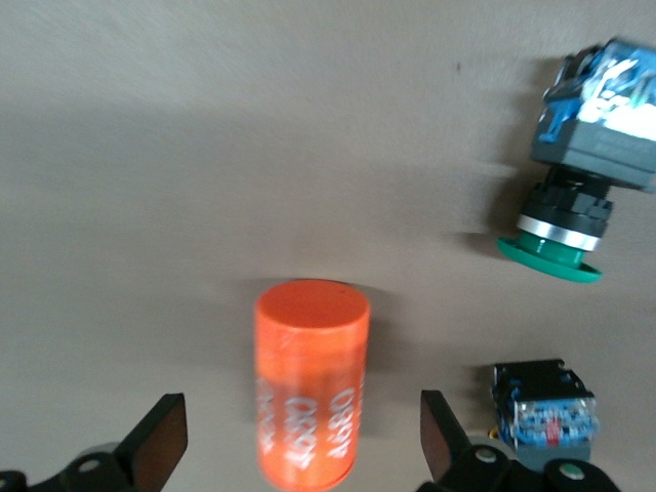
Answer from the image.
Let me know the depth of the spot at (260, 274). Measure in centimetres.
Roughly 18.3 cm.

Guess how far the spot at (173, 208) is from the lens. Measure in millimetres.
Somewhere near 174 mm.

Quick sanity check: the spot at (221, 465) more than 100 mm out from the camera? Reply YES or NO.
YES

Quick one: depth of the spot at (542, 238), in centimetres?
Its depth is about 14.6 cm.

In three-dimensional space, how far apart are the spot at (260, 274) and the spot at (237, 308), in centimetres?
Around 2.2 cm, point to point.

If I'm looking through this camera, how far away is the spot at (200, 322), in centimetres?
19.3 cm, roughly.

